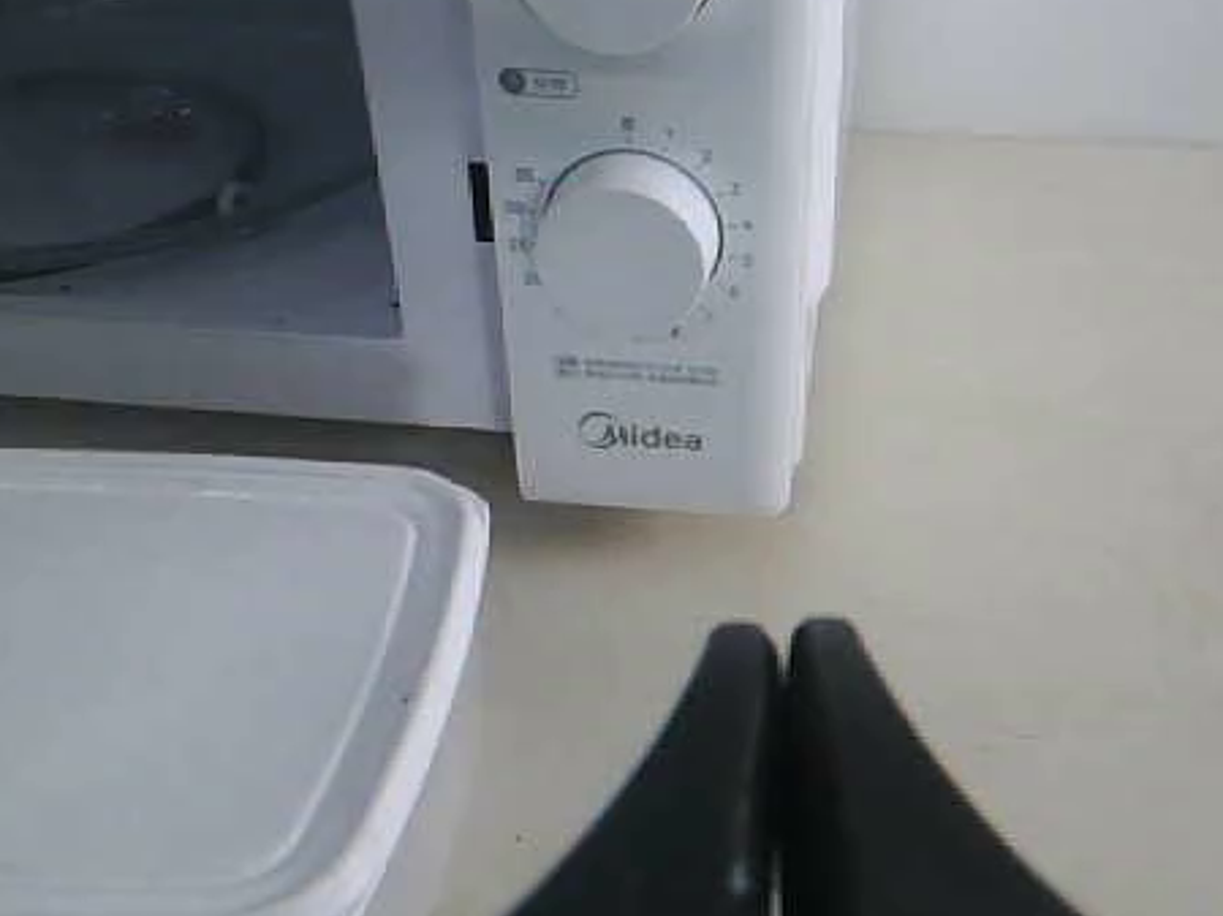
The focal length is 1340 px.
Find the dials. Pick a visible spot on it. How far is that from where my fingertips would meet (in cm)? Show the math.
Where the fingertips would meet: at (788, 714), depth ≈ 12.0 cm
Dials: at (623, 237), depth ≈ 32.5 cm
Ahead = object depth − fingertip depth = 32.5 − 12.0 = 20.5 cm
Right of the fingertips ≈ -4.1 cm
Down from the fingertips ≈ -6.1 cm
Distance = √(ahead² + right² + down²) = √(20.5² + (-4.1)² + (-6.1)²) = 21.8 cm
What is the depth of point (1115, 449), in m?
0.453
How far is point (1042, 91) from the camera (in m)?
0.648
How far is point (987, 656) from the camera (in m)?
0.372
